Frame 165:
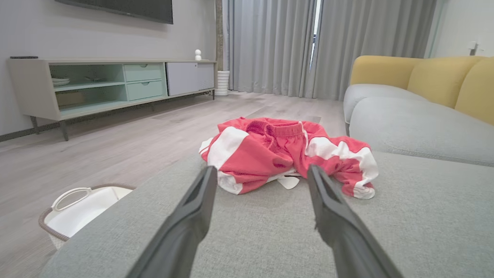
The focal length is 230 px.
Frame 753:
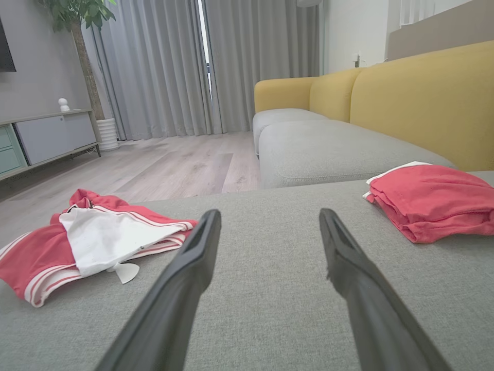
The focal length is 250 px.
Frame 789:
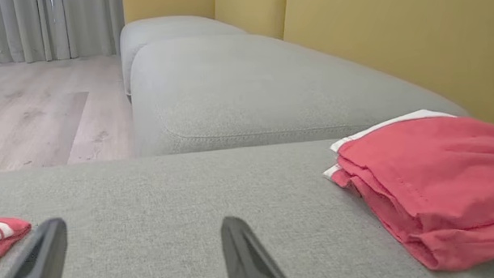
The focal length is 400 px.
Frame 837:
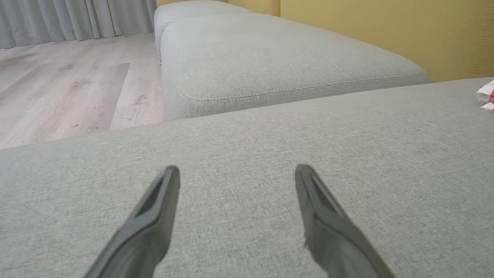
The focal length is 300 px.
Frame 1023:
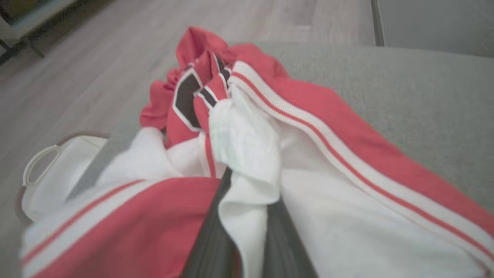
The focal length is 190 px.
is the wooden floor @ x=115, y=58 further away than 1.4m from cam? No.
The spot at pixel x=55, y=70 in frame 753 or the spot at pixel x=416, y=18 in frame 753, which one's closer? The spot at pixel x=416, y=18 in frame 753.
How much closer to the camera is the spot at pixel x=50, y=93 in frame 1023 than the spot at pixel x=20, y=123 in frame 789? 0.82m.
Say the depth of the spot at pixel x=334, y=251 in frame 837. 0.07m.
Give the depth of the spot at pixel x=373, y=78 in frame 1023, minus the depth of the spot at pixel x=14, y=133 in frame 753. -1.66m.
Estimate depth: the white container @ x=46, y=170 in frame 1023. 0.46m.
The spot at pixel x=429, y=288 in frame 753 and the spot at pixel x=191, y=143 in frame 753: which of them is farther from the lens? The spot at pixel x=191, y=143 in frame 753.
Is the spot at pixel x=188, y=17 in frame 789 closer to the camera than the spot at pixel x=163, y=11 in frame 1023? No.
